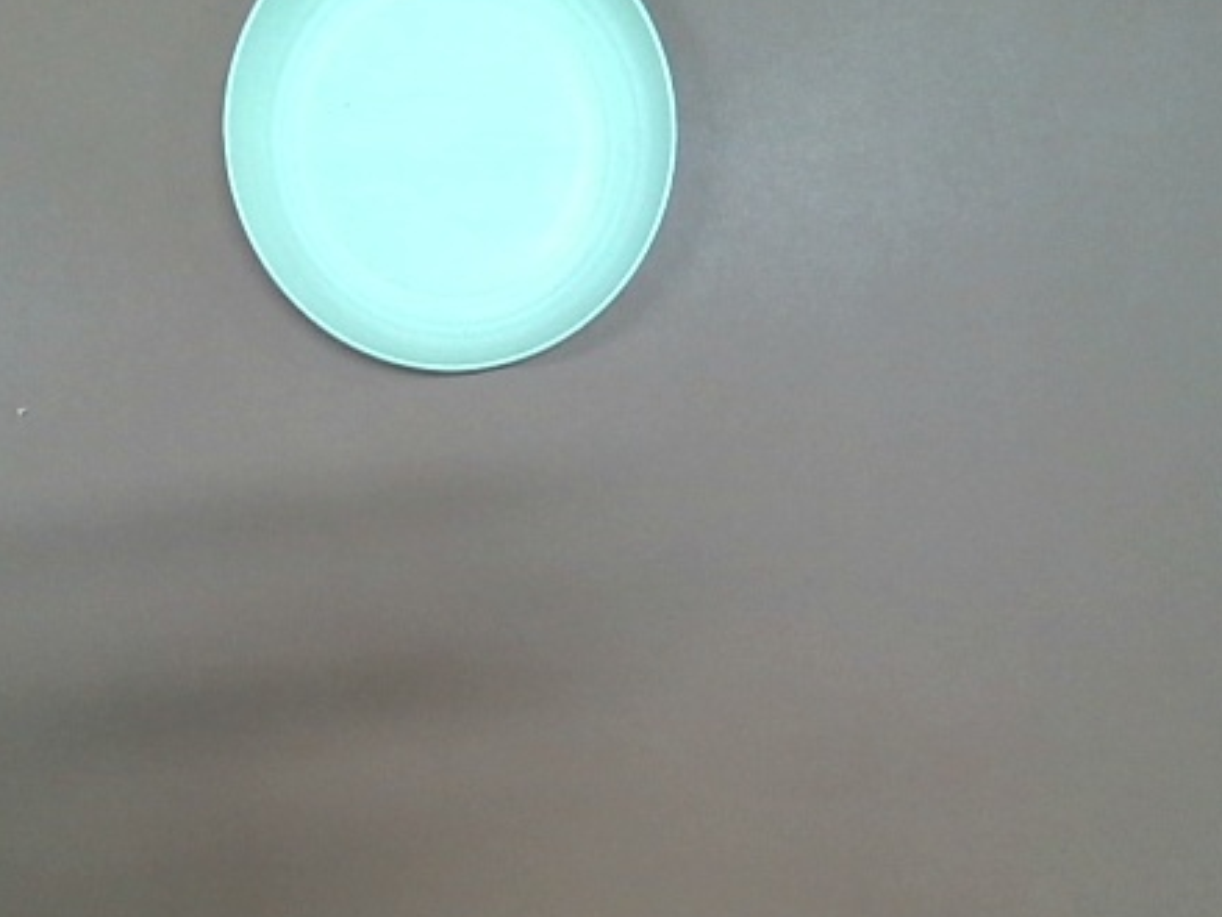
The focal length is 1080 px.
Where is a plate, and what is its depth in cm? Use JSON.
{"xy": [451, 98], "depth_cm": 54.3}
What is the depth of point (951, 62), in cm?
53.5
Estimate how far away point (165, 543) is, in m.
0.605
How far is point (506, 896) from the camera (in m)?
0.654
